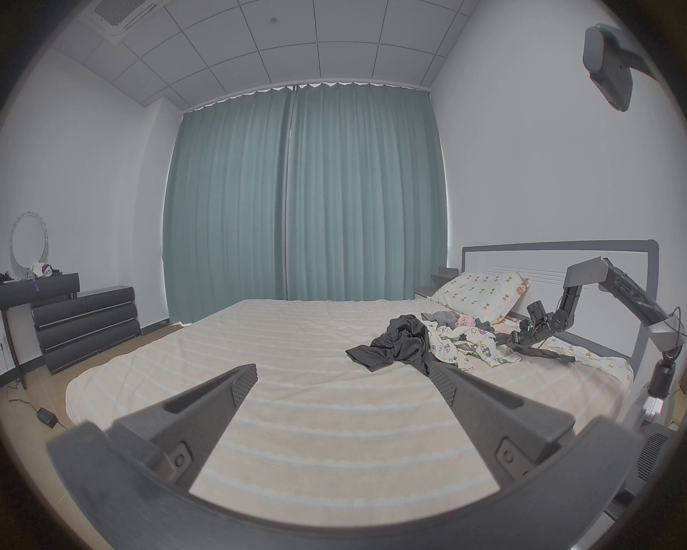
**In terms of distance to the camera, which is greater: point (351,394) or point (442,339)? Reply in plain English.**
Between point (351,394) and point (442,339), the more distant from the lens is point (442,339).

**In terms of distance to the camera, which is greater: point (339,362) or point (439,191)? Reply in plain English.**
Between point (339,362) and point (439,191), the more distant from the lens is point (439,191).

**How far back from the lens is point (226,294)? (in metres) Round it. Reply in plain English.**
Along the camera's viewing axis, point (226,294) is 1.8 metres out.

